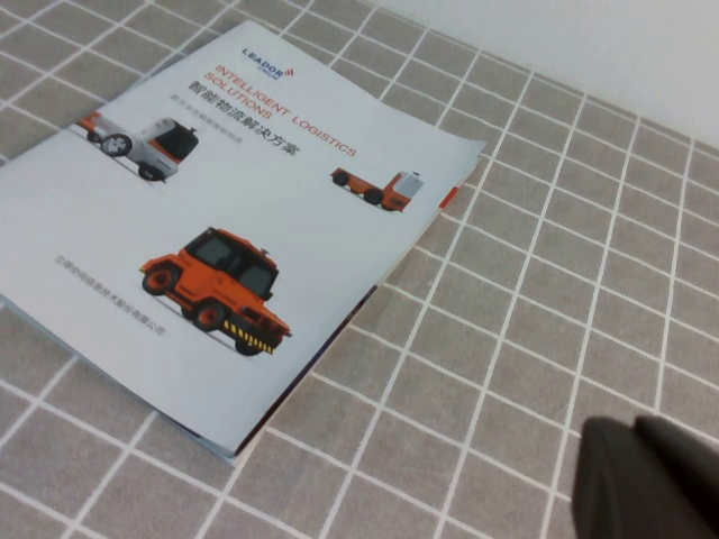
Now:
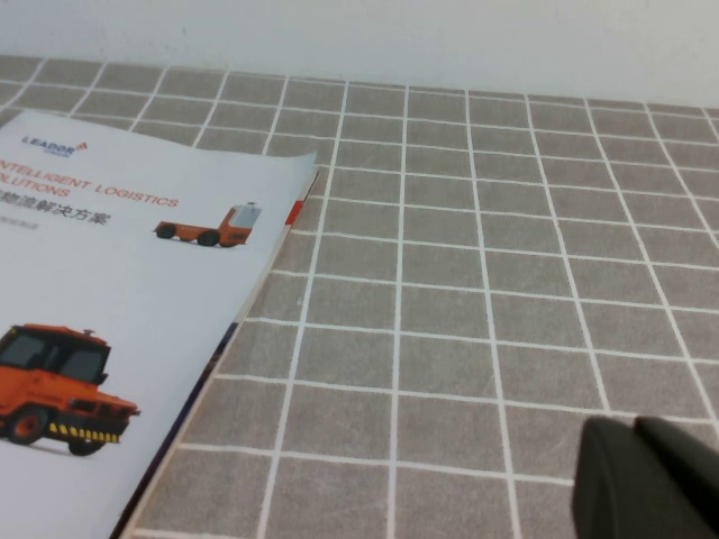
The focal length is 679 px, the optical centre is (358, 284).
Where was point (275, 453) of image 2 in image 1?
[379, 406]
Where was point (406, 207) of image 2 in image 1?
[544, 221]
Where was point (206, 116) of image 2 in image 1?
[396, 70]
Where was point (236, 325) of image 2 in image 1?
[376, 287]
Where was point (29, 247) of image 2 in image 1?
[232, 159]
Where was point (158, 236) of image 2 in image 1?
[333, 181]
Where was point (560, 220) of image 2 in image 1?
[676, 281]
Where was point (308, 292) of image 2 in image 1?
[439, 276]
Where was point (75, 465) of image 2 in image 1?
[238, 361]
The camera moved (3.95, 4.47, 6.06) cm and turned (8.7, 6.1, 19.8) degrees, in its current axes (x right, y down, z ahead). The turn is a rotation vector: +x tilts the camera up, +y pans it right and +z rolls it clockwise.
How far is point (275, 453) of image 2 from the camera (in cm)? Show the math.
In image 1: (379, 406)
Lens distortion: small
Without the rotation = (379, 406) rotated by (-8.7, -6.1, -19.8) degrees = (367, 512)
Disparity in x = 367 − 275 = 92 px
Pixels from centre = 367 − 358 = 9 px
Depth = (focal length × move right − pixels from centre × move ahead) ÷ disparity = (679 × 3.95 − 9 × 6.06) ÷ 92 = (2682.05 − 54.54) ÷ 92 = 2627.51 ÷ 92 = 28.6 cm
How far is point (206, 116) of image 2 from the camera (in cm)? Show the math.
In image 1: (396, 70)
Lens distortion: small
Without the rotation = (396, 70) rotated by (-8.7, -6.1, -19.8) degrees = (270, 188)
Disparity in y = 188 − 116 = 72 px
Pixels from centre = 188 − 284 = -96 px
Depth = (focal length × move down − pixels from centre × move ahead) ÷ disparity = (679 × 4.47 − (-96) × 6.06) ÷ 72 = (3035.13 − (-581.76)) ÷ 72 = 3616.89 ÷ 72 = 50.2 cm
